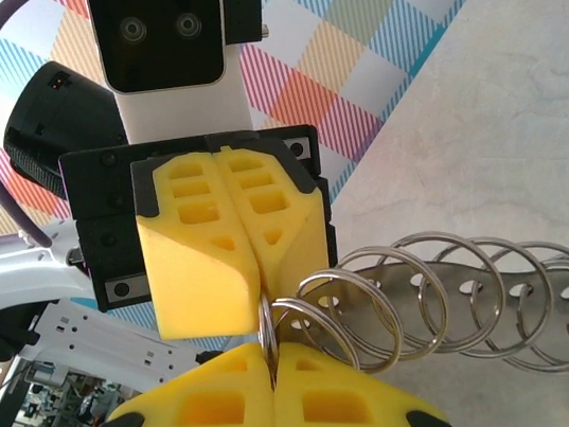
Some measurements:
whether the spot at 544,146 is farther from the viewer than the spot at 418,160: no
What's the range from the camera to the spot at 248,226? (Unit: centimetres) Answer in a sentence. The range from the camera to the spot at 248,226 is 10.1 centimetres.
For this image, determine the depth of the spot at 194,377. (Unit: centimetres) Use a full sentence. The distance between the camera and the spot at 194,377 comes out to 7.4 centimetres.
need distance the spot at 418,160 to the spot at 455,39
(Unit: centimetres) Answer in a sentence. In the real scene, the spot at 418,160 and the spot at 455,39 are separated by 19.3 centimetres, point to point.
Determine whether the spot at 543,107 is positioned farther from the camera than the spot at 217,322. yes
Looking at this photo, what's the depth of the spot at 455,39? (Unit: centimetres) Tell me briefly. The depth at the spot at 455,39 is 58.9 centimetres.
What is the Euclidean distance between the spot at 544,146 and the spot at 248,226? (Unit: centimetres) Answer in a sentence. The distance separating the spot at 544,146 and the spot at 248,226 is roughly 36.9 centimetres.
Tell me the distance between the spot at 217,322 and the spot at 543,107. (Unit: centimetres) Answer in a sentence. From the spot at 217,322 to the spot at 543,107 it is 41.5 centimetres.
